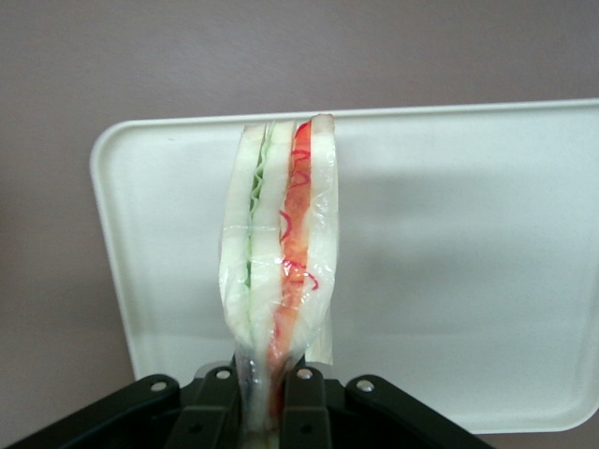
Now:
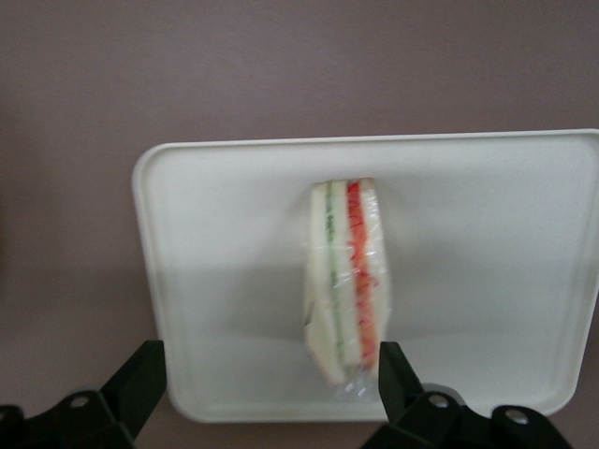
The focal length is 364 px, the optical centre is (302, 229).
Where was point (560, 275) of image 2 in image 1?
[583, 270]
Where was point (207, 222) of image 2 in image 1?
[178, 213]
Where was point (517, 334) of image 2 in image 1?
[534, 338]
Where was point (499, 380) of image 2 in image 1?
[514, 390]
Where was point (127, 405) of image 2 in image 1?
on the gripper
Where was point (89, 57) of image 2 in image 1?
[32, 18]
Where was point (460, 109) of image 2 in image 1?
[469, 78]
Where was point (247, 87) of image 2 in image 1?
[221, 54]
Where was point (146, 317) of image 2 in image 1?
[112, 325]
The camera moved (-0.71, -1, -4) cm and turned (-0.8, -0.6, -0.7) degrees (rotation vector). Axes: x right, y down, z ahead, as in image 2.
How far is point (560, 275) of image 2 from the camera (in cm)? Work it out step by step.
Same point in image 1: (583, 270)
Lens distortion: small
With the camera's turn undone = (583, 270) rotated by (0.8, 0.6, 0.7) degrees = (588, 269)
Parallax in x = 588 - 560 = 28 px
Pixels from centre = 588 - 302 = 286 px
Depth = (focal length * move right - pixels from centre * move ahead) / parallax = (364 * (-0.71) - 286 * (-4)) / 28 = (-258.44 - (-1144)) / 28 = 885.56 / 28 = 31.6 cm
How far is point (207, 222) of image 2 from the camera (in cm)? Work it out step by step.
Same point in image 1: (178, 213)
Lens distortion: small
With the camera's turn undone = (178, 213) rotated by (0.8, 0.6, 0.7) degrees = (182, 206)
Parallax in x = 182 - 207 = -25 px
Pixels from centre = 182 - 302 = -120 px
Depth = (focal length * move right - pixels from centre * move ahead) / parallax = (364 * (-0.71) - (-120) * (-4)) / (-25) = (-258.44 - 480) / (-25) = -738.44 / (-25) = 29.5 cm
